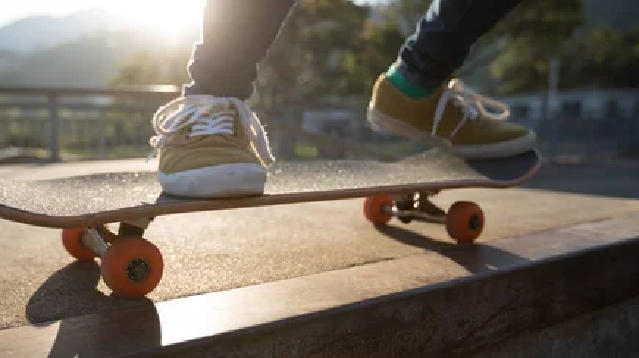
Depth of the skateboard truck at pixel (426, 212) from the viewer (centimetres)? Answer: The camera is 101.2 centimetres from the skateboard truck at pixel (426, 212).
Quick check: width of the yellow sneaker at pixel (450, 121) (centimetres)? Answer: I'd say 9.8 centimetres.
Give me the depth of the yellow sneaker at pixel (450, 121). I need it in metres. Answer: About 0.959 metres from the camera.
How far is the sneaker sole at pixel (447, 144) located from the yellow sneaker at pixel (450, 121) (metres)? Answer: My estimate is 0.042 metres.
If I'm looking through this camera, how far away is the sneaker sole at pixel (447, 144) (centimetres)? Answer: The depth is 98.5 centimetres.
